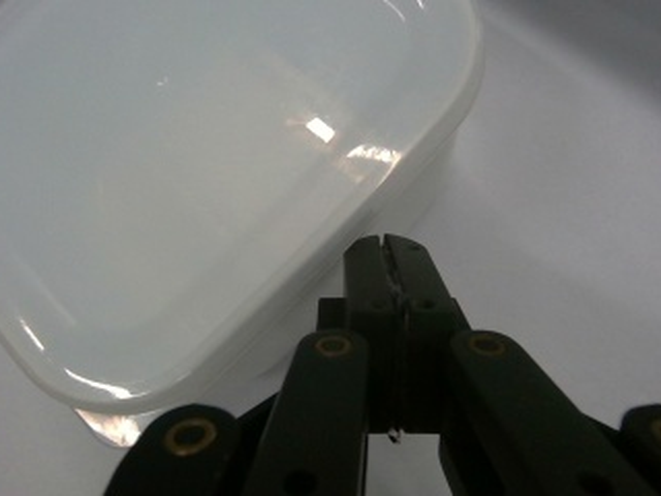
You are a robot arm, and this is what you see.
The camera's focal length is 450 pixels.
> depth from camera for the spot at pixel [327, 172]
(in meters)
0.163 m.
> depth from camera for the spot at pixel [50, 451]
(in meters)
0.158 m.
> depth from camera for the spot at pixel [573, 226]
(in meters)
0.141 m.
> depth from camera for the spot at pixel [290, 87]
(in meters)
0.178 m.
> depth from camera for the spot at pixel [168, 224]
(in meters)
0.170 m.
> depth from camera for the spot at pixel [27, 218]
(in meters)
0.180 m.
